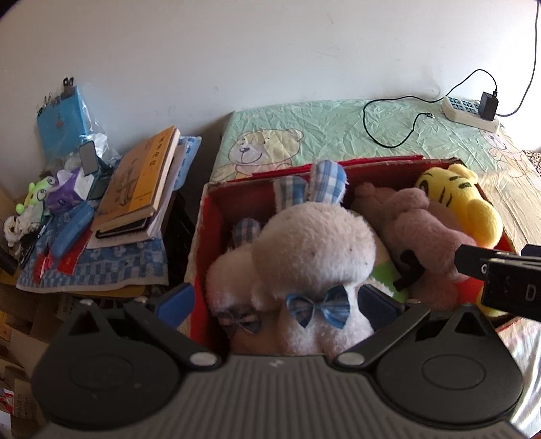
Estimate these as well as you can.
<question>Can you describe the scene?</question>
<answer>A red box full of plush toys sits on a table with a pale green printed cover, behind a black gripper. Cables and a power strip lie at the back right. On the left, books and assorted small items are piled up beside a plain pale wall.</answer>
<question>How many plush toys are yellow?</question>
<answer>There is one yellow plush toy.</answer>
<question>ok so the surface at column 291, row 59 and the spot @ column 72, row 230, which one is further away from the camera in this shot
Reply in plain English.</question>
<answer>My answer is the surface at column 291, row 59.</answer>
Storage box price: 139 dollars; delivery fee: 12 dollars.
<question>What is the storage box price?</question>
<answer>139 dollars</answer>
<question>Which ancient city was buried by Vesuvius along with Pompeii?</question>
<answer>Herculaneum</answer>
<question>Find the distance between the box @ column 210, row 209 and the camera. No need to be exact. Reply in plain English.</question>
<answer>249 mm from the camera.</answer>
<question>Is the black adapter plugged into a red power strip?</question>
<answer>No, the power strip is white.</answer>
